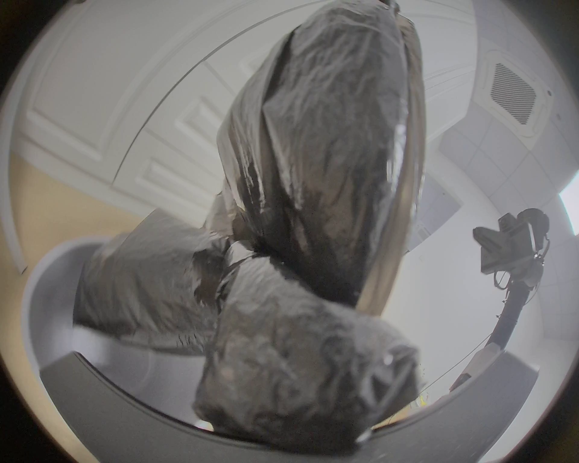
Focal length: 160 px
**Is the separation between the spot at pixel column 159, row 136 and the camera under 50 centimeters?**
yes

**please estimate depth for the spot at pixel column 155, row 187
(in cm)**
33.3 centimeters

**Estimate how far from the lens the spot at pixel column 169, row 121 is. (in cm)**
23.4 centimeters

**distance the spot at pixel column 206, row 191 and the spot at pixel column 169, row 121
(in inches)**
8.8 inches

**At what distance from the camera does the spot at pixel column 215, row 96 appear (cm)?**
24.1 centimeters

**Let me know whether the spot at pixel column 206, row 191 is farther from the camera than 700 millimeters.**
no

